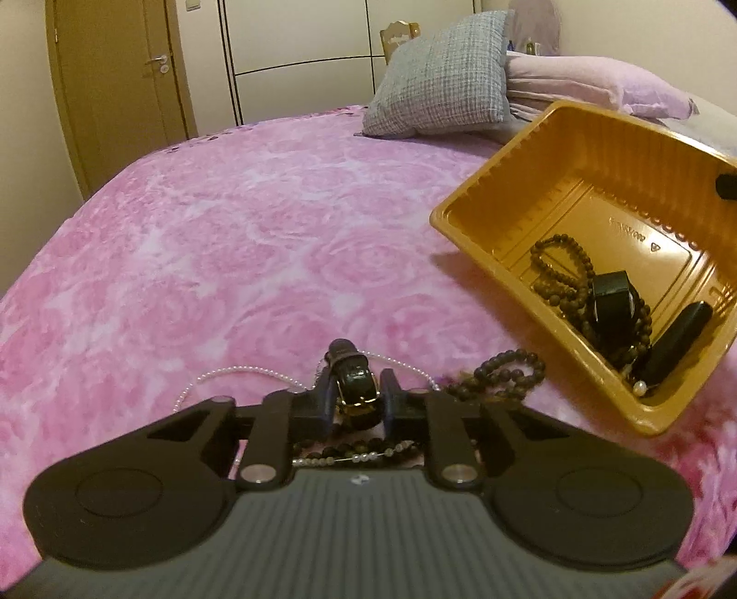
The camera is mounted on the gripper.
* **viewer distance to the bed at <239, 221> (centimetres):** 43.5
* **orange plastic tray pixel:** <566, 184>
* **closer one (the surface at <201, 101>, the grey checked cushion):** grey checked cushion
